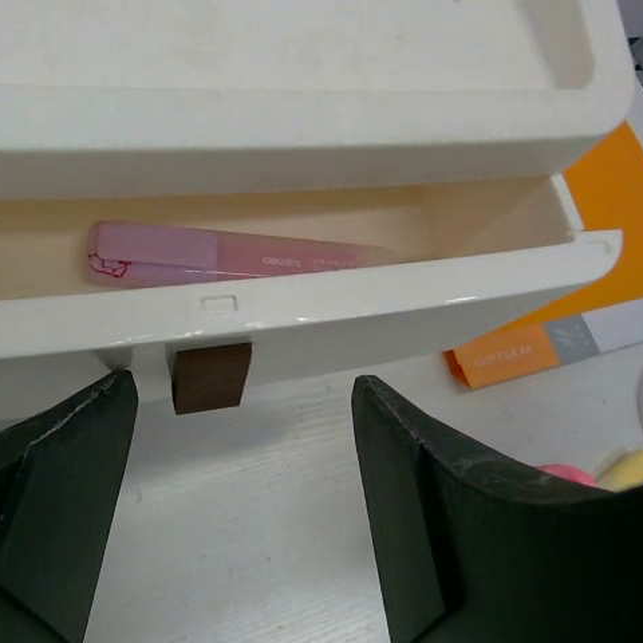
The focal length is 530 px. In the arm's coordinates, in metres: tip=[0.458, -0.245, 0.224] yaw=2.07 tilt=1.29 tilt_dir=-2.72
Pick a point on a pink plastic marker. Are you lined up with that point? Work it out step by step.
Pink plastic marker: at (131, 255)
Spot straight below the gripper: (241, 385)
Gap right in the image ~ -0.035 m
Gap up in the image ~ 0.052 m
Image right, in the arm's axes = (cos(yaw), sin(yaw)) = (cos(2.07), sin(2.07)) = (-0.479, 0.878)
Image up, in the arm's axes = (-sin(yaw), cos(yaw)) = (-0.878, -0.479)
Move = gap right * image right + gap up * image up = -0.035 * (-0.479, 0.878) + 0.052 * (-0.878, -0.479) = (-0.029, -0.056) m
Target = tip + move = (0.458, -0.245) + (-0.029, -0.056) = (0.429, -0.301) m
Distance to move = sqrt((-0.029)**2 + (-0.056)**2) = 0.063 m
Lined up (within 0.02 m)? 0.063 >= 0.02, so no
